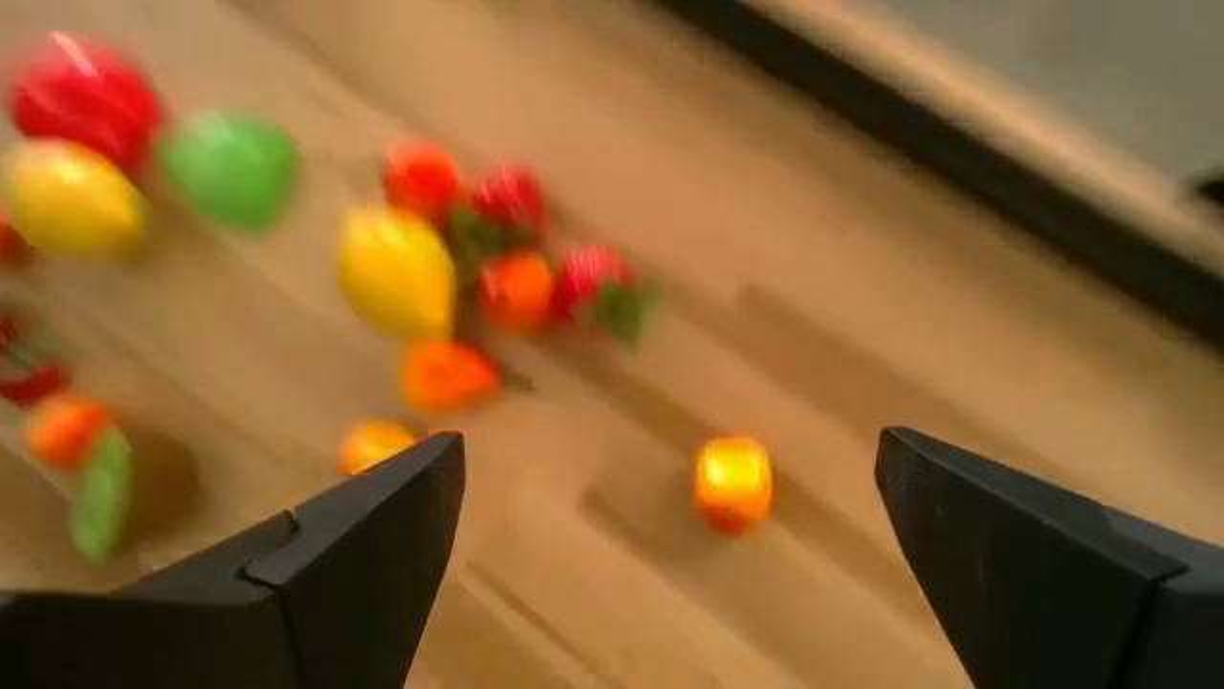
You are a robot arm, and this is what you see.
how wide is the small orange-yellow toy fruit at pixel (733, 479), more than 1 cm?
Answer: Yes
Between the yellow fruit at pixel (393, 257) and the small orange-yellow toy fruit at pixel (733, 479), what's the distance? Roughly is fine.
Answer: About 15 cm, straight-line.
the depth at the yellow fruit at pixel (393, 257)? Roughly is fine.
Answer: 23 cm.
the strawberry at pixel (601, 297) broader than 2 cm
Answer: Yes
Before I do anything, I need to know how wide the yellow fruit at pixel (393, 257) is. Roughly is fine.
Answer: Maybe 4 cm.
